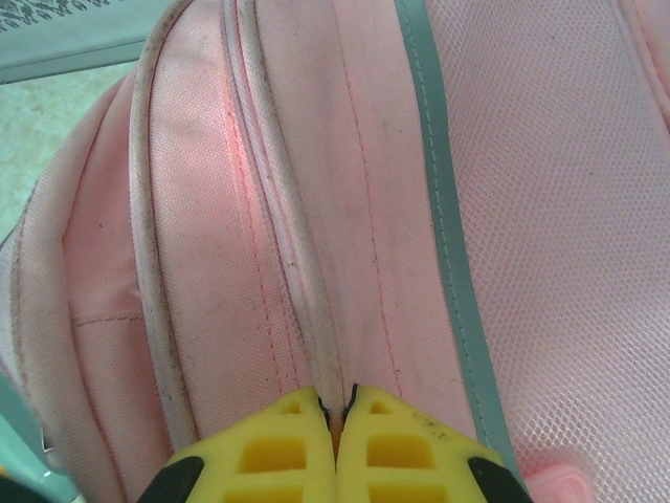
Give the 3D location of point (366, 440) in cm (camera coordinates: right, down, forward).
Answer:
(0.5, 3.1, 6.9)

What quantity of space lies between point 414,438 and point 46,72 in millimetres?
657

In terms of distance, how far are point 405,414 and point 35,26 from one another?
0.634m

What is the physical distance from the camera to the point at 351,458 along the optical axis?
0.063m

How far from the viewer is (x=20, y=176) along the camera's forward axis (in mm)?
510

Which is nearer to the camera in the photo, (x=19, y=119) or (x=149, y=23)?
(x=149, y=23)

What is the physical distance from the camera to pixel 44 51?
0.526 m

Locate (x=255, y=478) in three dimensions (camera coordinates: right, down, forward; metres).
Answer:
(-0.011, 0.032, 0.059)

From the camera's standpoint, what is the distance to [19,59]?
0.549m

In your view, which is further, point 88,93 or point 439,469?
point 88,93

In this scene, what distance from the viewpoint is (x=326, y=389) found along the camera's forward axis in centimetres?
8.7

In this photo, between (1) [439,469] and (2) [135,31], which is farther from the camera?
(2) [135,31]

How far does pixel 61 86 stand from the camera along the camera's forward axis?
0.510m

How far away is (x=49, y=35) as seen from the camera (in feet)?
1.637

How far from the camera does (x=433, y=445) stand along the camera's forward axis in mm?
67

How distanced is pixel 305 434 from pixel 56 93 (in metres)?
0.607

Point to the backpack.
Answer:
(262, 210)

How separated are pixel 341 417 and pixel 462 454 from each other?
2.3 cm
